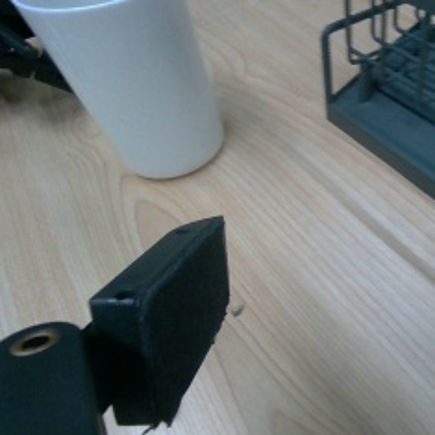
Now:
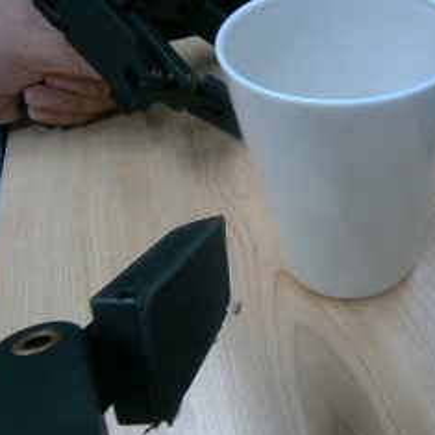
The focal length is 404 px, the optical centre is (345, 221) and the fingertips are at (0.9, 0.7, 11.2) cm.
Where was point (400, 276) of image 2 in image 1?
[211, 156]
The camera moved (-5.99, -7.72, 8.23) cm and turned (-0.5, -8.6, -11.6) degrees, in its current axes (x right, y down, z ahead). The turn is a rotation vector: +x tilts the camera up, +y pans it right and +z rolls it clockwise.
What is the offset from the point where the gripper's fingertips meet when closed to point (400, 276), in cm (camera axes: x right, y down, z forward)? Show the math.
Match in image 1: (211, 156)
Lens distortion: small
With the camera's turn undone = (211, 156) rotated by (0.5, 8.6, 11.6) degrees = (290, 136)
Disparity in y = 136 - 276 = -140 px
Pixels from centre = 136 - 221 = -85 px
Depth = (focal length · move down - pixels from centre · move ahead) / disparity = (404 · (-7.72) - (-85) · 8.23) / (-140) = (-3118.88 - (-699.55)) / (-140) = -2419.33 / (-140) = 17.3 cm
Right of the camera = (x - centre x) · depth / focal length = (400 - 345) · 17.3 / 404 = 2.4 cm
Down from the camera = (y - centre y) · depth / focal length = (276 - 221) · 17.3 / 404 = 2.4 cm
Offset = (right, down, depth) - fingertips = (2.4, 2.4, 17.3) - (0.9, 0.7, 11.2) = (1.5, 1.7, 6.1) cm
If I closed now, would that point be between the fingertips? no
